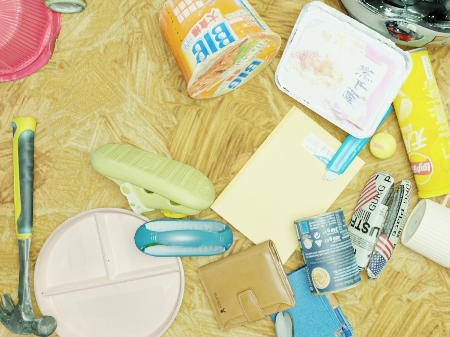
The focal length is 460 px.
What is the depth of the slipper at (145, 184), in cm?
69.7
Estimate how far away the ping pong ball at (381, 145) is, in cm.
70.9
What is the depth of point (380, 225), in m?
0.67
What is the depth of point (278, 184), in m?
0.71
